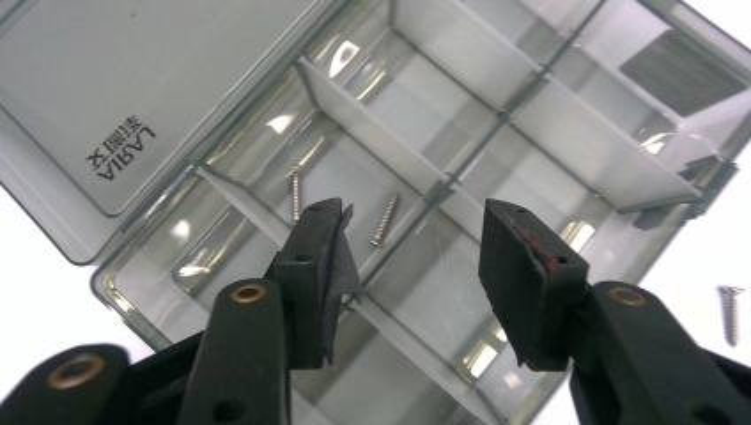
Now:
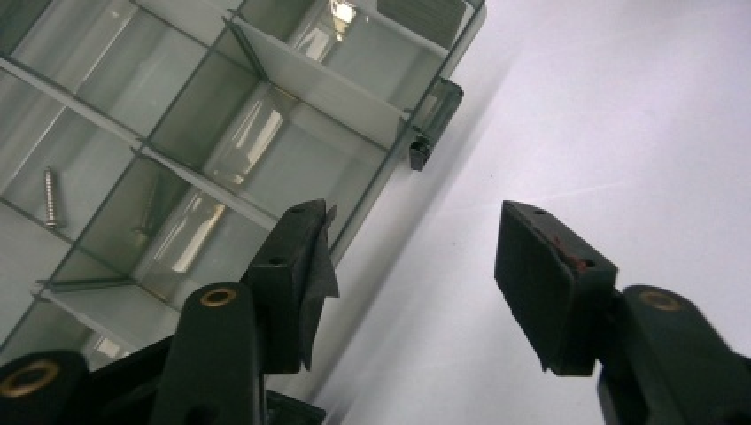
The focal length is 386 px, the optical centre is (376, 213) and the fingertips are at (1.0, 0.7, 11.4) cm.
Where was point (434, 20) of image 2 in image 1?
[690, 91]
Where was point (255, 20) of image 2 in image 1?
[560, 76]
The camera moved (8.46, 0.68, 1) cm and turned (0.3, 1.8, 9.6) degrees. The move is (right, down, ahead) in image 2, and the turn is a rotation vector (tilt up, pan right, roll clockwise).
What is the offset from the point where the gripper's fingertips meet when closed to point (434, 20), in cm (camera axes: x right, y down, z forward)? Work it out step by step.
Match in image 1: (690, 91)
Lens distortion: small
Corrected for the turn = (690, 91) rotated by (-0.3, -1.8, -9.6) degrees = (646, 48)
Disparity in x = 646 - 434 = 212 px
Pixels from centre = 646 - 376 = 270 px
Depth = (focal length * move right - pixels from centre * move ahead) / disparity = (386 * 8.46 - 270 * 1) / 212 = (3265.56 - 270) / 212 = 2995.56 / 212 = 14.1 cm
Right of the camera = (x - centre x) * depth / focal length = (434 - 376) * 14.1 / 386 = 2.1 cm
Down from the camera = (y - centre y) * depth / focal length = (20 - 213) * 14.1 / 386 = -7.0 cm
From the fingertips = (right, down, depth) - fingertips = (2.1, -7.0, 14.1) - (1.0, 0.7, 11.4) = (1.1, -7.7, 2.7) cm
Would the fingertips close on that exact spot? no
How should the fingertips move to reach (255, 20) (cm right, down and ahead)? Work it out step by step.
Match in image 1: (560, 76)
Lens distortion: small
Corrected for the turn = (560, 76) rotated by (-0.3, -1.8, -9.6) degrees = (520, 53)
Disparity in x = 520 - 255 = 265 px
Pixels from centre = 520 - 376 = 144 px
Depth = (focal length * move right - pixels from centre * move ahead) / disparity = (386 * 8.46 - 144 * 1) / 265 = (3265.56 - 144) / 265 = 3121.56 / 265 = 11.8 cm
Right of the camera = (x - centre x) * depth / focal length = (255 - 376) * 11.8 / 386 = -3.7 cm
Down from the camera = (y - centre y) * depth / focal length = (20 - 213) * 11.8 / 386 = -5.9 cm
From the fingertips = (right, down, depth) - fingertips = (-3.7, -5.9, 11.8) - (1.0, 0.7, 11.4) = (-4.7, -6.6, 0.4) cm
Would the fingertips close on that exact spot? no
